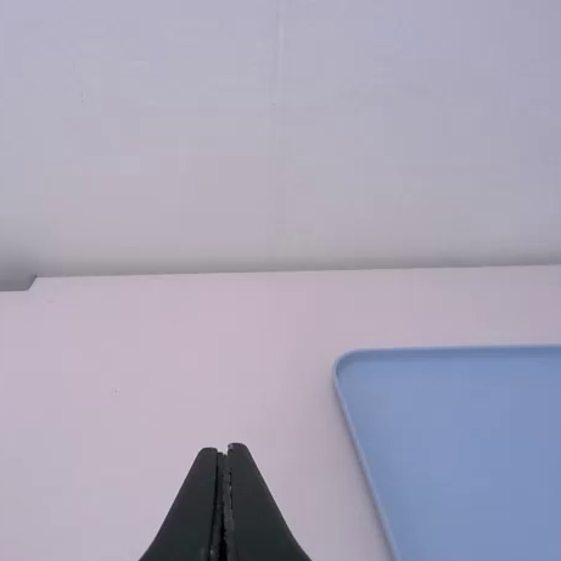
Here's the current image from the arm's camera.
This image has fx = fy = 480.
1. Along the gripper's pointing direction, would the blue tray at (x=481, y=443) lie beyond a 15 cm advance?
Yes.
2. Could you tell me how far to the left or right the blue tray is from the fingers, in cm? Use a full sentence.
The left/right gap between the gripper fingers and the blue tray measures 19.0 cm to the right.
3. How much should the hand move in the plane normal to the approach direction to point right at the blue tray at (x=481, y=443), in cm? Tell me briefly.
Go 19.0 cm to the right and 17.5 cm down.
